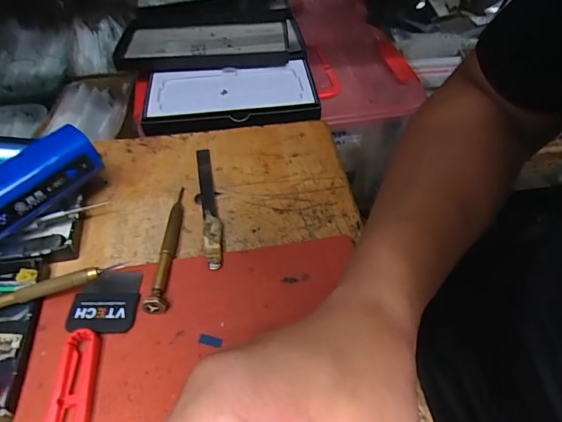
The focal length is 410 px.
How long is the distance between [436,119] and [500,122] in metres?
0.04

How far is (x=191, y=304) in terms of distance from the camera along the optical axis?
0.26 m

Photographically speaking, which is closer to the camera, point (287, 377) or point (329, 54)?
point (287, 377)

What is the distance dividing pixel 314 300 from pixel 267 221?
7.5 centimetres

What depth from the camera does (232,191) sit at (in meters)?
0.33

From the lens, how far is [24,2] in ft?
2.01

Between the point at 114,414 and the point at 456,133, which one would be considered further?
the point at 456,133

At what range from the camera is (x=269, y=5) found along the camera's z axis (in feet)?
1.73

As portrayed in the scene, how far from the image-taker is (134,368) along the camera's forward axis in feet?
0.76

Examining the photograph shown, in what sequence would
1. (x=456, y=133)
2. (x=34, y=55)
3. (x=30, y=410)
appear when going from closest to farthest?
(x=30, y=410)
(x=456, y=133)
(x=34, y=55)

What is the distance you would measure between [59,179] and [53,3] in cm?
49.1

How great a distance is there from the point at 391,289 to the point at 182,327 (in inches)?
5.06

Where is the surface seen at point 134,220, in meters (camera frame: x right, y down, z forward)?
(-0.109, 0.007, 0.307)

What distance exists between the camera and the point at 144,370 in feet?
0.76

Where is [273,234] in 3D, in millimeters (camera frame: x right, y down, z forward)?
(-6, 17, 299)

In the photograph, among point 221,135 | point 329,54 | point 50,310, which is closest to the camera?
point 50,310

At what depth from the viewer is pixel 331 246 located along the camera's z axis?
11.18 inches

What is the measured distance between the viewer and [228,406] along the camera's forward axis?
0.13 m

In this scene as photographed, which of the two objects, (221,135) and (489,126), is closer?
(489,126)

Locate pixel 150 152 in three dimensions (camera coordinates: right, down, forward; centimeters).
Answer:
(-11.1, -5.0, 35.3)

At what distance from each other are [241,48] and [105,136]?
18.9cm

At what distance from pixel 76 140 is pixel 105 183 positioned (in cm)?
5.7

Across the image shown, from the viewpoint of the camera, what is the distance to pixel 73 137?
278mm
